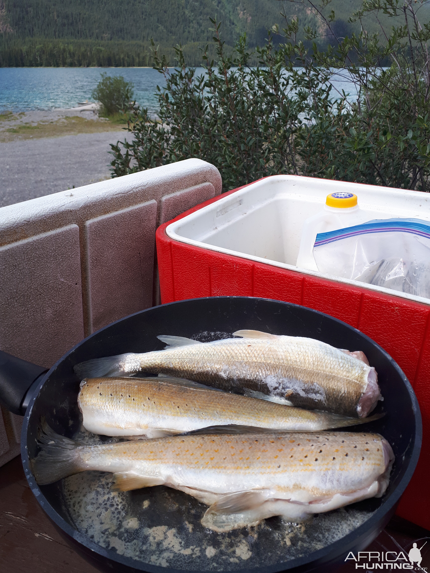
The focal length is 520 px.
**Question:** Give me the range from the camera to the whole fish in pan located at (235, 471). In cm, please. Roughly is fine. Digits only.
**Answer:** 35

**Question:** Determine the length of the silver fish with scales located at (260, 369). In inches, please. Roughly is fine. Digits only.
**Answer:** 10

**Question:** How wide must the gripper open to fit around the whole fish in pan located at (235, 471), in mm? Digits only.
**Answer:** 67

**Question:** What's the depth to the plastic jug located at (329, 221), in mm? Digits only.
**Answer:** 691

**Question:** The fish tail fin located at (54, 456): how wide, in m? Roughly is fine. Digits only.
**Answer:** 0.03

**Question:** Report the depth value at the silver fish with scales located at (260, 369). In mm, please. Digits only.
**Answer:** 458

